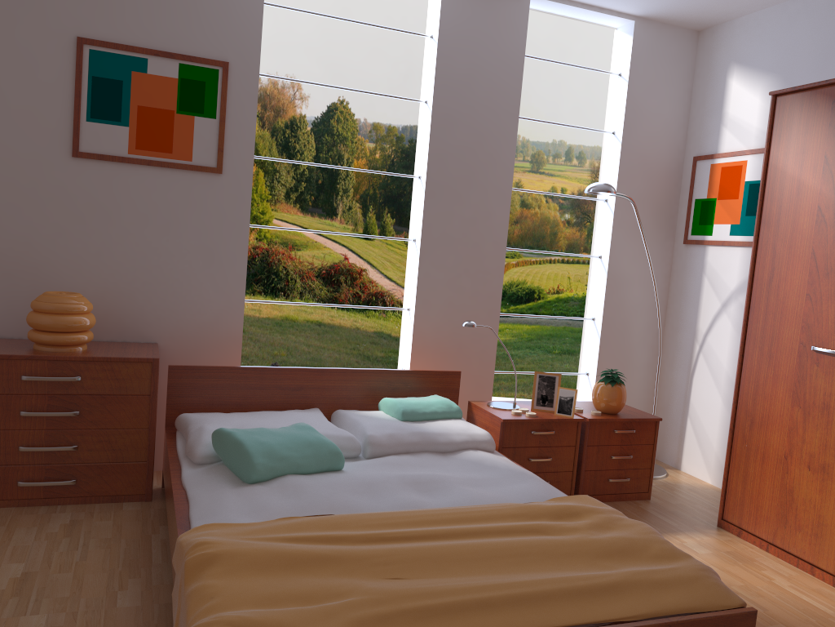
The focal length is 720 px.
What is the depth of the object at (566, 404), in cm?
347.8
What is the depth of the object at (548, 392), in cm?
355.6
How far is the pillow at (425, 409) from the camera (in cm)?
340.4
